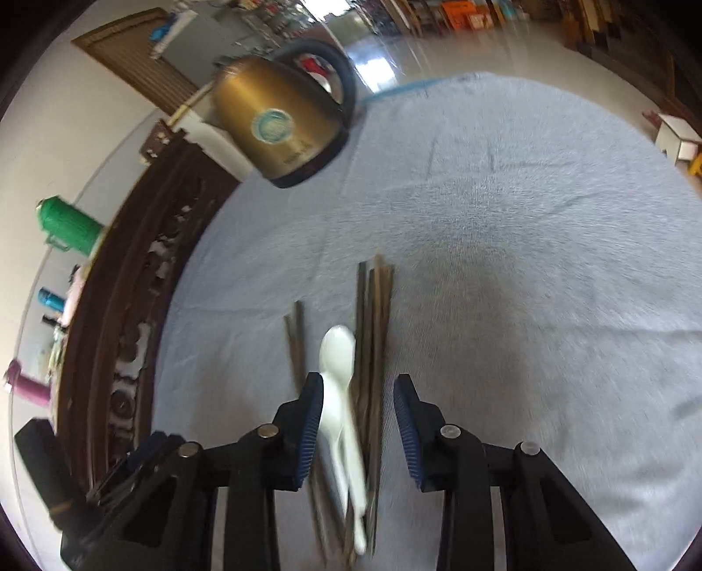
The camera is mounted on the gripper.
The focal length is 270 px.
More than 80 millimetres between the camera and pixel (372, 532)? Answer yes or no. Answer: yes
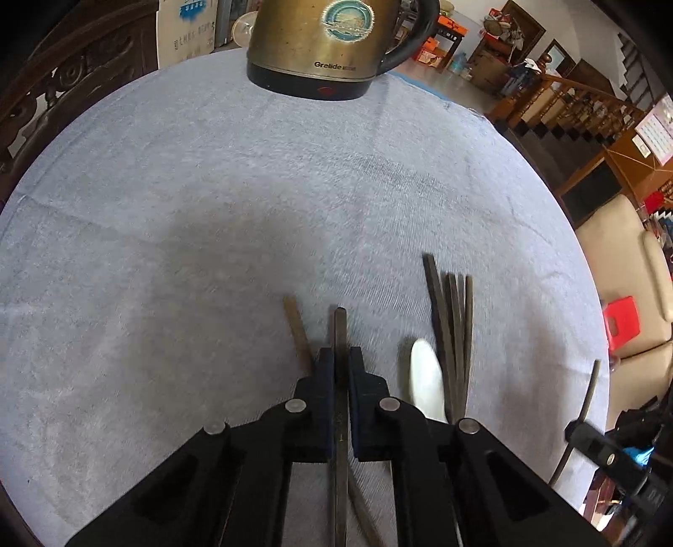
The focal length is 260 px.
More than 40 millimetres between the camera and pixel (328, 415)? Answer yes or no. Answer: yes
